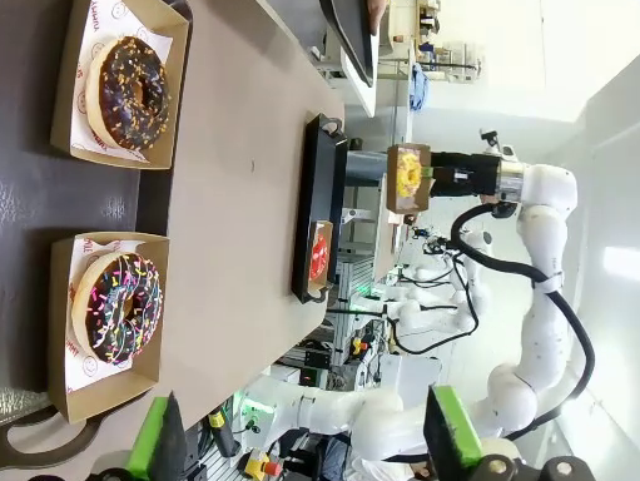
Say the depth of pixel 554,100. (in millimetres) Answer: 3932
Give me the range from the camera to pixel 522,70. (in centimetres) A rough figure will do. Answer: 413
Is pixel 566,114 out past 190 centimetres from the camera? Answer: yep
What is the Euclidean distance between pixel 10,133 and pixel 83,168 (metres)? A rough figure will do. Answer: 0.08
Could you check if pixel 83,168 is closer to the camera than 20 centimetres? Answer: nope
